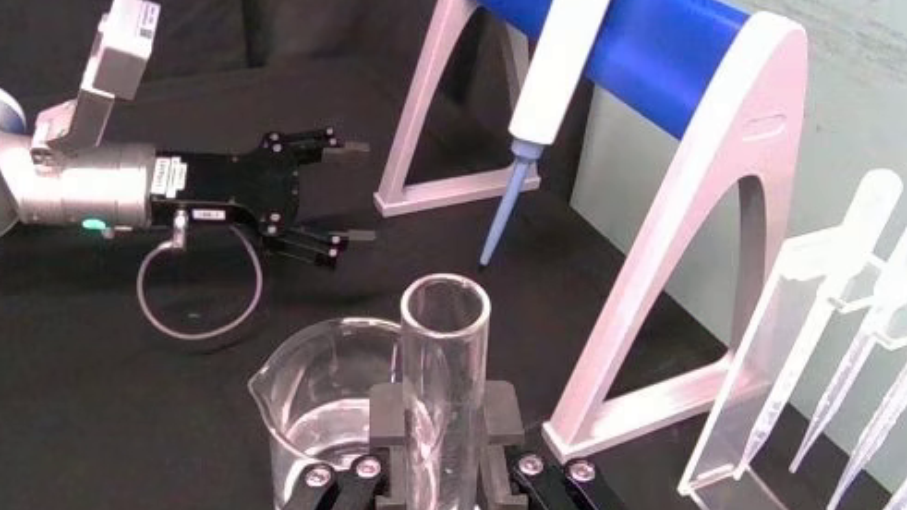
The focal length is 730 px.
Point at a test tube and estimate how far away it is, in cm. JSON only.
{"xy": [444, 305], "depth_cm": 14.3}
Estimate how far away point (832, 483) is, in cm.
44.1
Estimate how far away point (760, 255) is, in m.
0.42
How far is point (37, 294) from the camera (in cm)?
55.3
